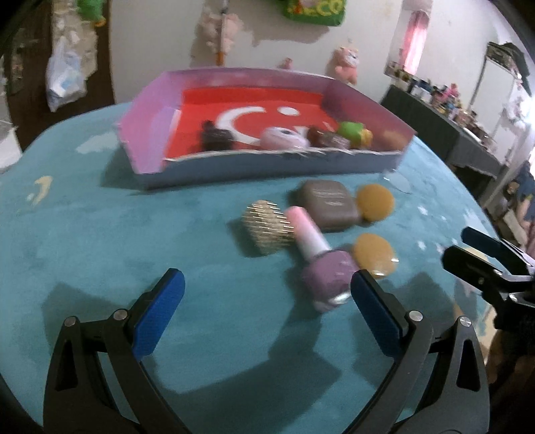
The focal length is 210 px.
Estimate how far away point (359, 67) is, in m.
0.983
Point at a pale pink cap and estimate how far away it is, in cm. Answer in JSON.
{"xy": [308, 232], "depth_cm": 13.9}
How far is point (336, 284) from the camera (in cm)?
11.2
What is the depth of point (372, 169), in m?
0.222
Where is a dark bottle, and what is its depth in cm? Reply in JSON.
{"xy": [216, 137], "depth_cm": 19.0}
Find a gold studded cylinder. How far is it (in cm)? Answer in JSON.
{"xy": [268, 227], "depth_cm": 13.3}
